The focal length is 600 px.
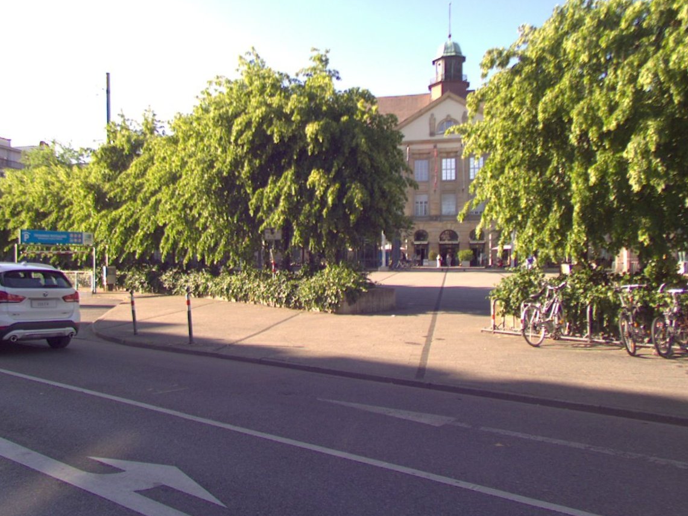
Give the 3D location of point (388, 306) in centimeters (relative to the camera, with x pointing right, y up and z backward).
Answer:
(120, -133, -1734)

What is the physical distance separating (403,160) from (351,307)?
4.56m

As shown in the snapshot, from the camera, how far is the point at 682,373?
9.38 metres

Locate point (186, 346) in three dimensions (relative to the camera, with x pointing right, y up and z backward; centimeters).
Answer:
(-331, -182, -1236)

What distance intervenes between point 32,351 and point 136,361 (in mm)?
2156

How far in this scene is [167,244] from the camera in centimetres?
2300

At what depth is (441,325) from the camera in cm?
1548

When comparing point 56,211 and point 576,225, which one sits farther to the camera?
point 56,211

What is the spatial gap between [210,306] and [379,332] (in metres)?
9.78

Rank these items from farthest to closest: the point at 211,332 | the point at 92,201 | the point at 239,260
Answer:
the point at 92,201
the point at 239,260
the point at 211,332

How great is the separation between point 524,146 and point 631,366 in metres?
4.39

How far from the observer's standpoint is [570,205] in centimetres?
1136

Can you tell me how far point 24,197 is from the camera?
37846mm

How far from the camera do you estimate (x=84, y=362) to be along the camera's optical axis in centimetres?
1021

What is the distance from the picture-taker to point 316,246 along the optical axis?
56.4 ft

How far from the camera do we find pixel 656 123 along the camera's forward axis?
10.4 m

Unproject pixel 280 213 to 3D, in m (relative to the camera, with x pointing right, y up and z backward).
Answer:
(-1.84, 1.23, -17.02)

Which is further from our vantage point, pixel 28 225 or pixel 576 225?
pixel 28 225

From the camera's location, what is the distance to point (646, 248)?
1044cm

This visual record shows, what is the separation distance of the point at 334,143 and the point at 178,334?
6.92 metres

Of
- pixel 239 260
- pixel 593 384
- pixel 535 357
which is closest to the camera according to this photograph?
pixel 593 384

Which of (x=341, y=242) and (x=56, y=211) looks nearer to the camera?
(x=341, y=242)

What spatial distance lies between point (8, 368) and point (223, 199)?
10669 millimetres
